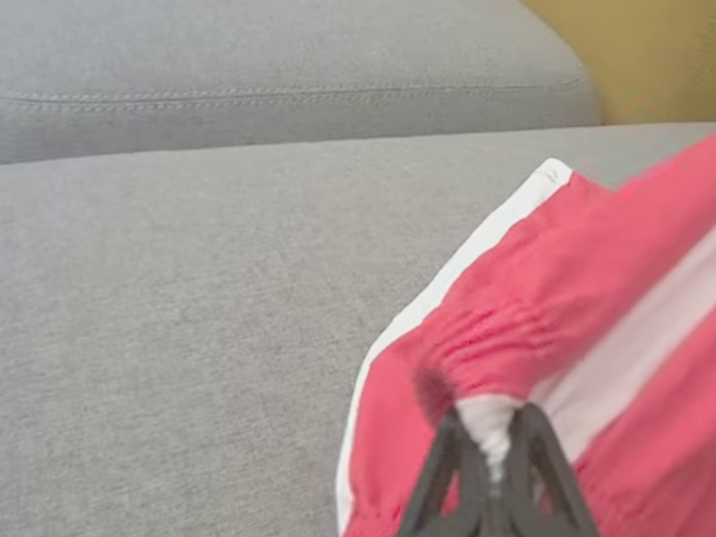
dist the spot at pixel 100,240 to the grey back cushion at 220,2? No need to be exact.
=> Approximately 34 cm.
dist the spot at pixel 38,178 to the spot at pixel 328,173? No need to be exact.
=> Approximately 14 cm.
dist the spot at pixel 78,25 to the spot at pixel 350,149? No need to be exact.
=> Approximately 25 cm.
